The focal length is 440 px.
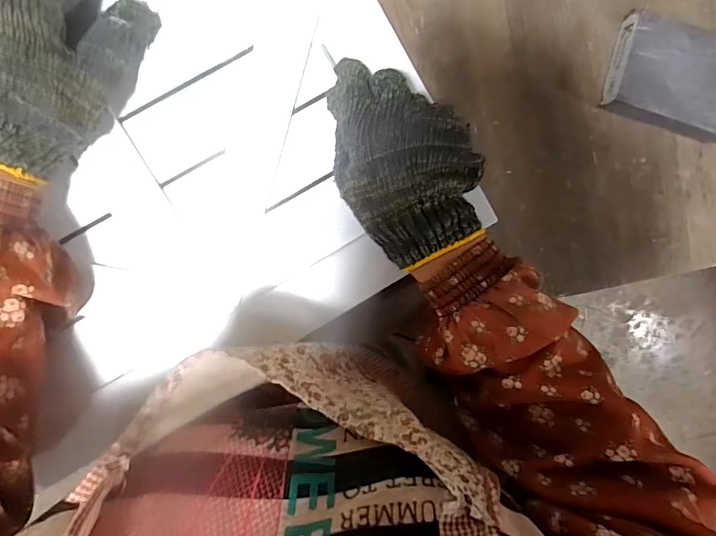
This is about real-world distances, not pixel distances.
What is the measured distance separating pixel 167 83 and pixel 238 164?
0.07m

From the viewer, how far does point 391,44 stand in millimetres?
294

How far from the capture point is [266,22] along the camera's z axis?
293mm

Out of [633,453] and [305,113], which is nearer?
[633,453]

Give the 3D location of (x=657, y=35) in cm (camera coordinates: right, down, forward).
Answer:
(21.8, -16.9, 29.4)

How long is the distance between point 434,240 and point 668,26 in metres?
0.24

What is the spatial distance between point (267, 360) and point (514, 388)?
0.14 m

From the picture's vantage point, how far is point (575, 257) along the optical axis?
1.084 feet

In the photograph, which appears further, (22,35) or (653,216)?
(653,216)

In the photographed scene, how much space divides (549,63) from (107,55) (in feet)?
0.98

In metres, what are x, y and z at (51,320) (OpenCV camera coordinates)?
(-0.194, 0.032, 0.296)

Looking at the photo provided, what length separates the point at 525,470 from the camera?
0.25 metres

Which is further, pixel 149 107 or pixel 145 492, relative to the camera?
pixel 149 107

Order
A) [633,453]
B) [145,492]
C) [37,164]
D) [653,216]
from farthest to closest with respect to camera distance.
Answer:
[653,216] → [37,164] → [633,453] → [145,492]

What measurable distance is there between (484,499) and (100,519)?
0.16m

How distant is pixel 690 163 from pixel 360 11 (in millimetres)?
283

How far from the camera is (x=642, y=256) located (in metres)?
0.33

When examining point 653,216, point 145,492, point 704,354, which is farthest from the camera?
point 704,354

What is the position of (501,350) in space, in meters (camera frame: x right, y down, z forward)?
(0.082, 0.046, 0.246)

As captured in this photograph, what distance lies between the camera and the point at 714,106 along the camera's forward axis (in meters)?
0.30

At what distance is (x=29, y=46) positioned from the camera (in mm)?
241

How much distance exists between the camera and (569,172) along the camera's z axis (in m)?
0.32

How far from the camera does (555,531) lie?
21.8 centimetres
